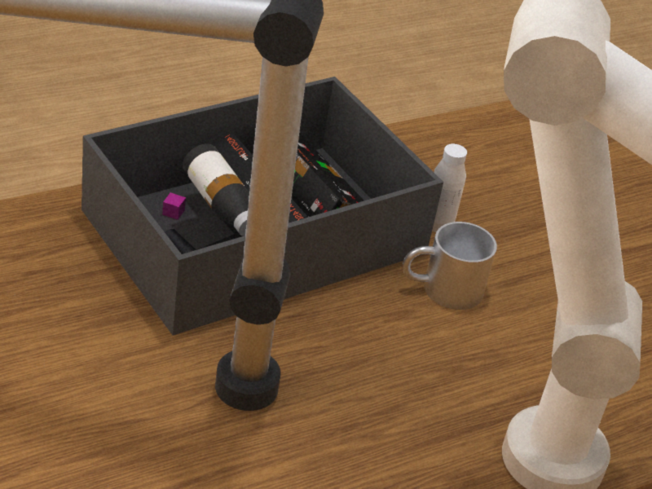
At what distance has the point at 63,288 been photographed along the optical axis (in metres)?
1.638

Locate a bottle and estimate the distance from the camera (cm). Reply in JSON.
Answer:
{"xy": [451, 185], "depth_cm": 176.9}

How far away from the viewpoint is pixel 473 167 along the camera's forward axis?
6.395 ft

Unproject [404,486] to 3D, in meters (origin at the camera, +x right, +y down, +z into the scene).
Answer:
(0.086, 0.266, 1.468)

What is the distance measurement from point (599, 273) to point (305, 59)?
359 mm

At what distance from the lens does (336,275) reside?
1.705 m

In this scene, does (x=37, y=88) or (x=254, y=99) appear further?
(x=37, y=88)

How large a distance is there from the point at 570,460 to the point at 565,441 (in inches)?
1.29

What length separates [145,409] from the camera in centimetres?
150.5

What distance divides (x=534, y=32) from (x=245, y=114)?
70.6 centimetres

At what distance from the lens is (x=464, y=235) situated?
1724 millimetres

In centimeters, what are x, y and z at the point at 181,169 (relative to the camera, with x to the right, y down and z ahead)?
(-19.5, -10.1, 180.2)

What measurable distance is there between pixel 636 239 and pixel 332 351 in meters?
0.513

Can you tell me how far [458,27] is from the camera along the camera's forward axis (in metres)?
3.702

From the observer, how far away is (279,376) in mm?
1526

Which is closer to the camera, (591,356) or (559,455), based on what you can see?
(591,356)

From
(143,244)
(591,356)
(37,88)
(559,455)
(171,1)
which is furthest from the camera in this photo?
(37,88)

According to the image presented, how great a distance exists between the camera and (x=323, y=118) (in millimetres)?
1893

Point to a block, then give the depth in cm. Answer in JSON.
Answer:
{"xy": [174, 206], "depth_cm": 175.2}
